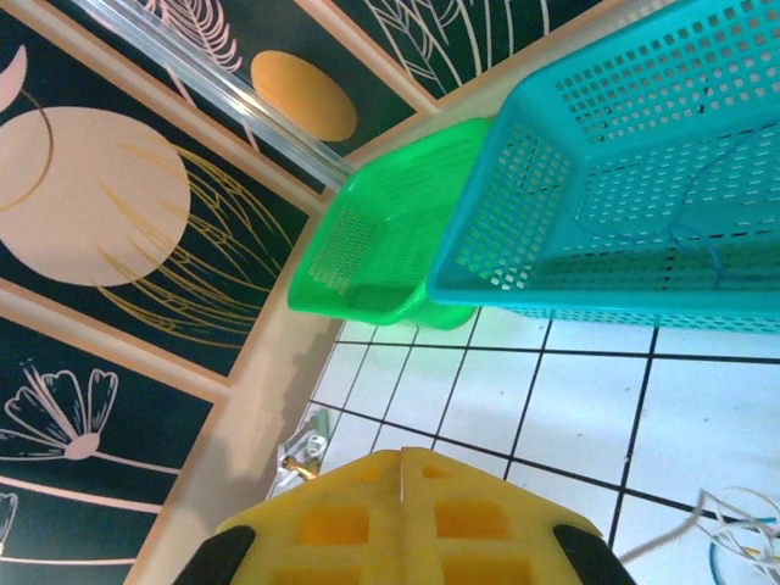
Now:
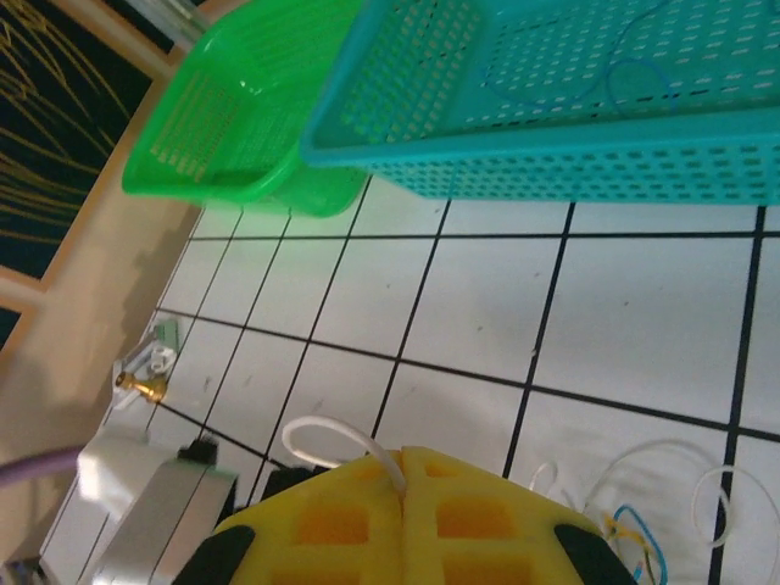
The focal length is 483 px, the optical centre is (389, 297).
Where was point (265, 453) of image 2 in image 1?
hidden
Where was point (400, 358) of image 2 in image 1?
[512, 457]
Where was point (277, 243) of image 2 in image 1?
[408, 349]
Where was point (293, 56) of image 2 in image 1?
[418, 192]
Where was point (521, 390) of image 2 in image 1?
[616, 492]
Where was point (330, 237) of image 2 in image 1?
[452, 346]
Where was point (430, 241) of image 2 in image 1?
[536, 355]
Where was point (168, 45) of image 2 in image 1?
[321, 188]
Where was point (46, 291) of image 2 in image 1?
[231, 386]
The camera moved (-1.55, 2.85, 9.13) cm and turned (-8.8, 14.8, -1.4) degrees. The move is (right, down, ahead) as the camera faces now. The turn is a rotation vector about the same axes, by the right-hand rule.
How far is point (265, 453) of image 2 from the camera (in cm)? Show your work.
Match in image 1: hidden, so can't triangulate
Depth by eye ≈ 38.8 cm
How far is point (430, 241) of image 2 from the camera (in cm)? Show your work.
Match in image 1: (536, 355)
Lens distortion: small
Without the rotation = (536, 355) rotated by (8.8, -14.8, 1.4) degrees = (406, 281)
Parallax in y = 281 - 241 = 40 px
Pixels from centre = 281 - 297 = -16 px
Depth = (focal length · move down - pixels from centre · move ahead) / parallax = (483 · 2.85 - (-16) · 9.13) / 40 = (1376.55 - (-146.08)) / 40 = 1522.63 / 40 = 38.1 cm
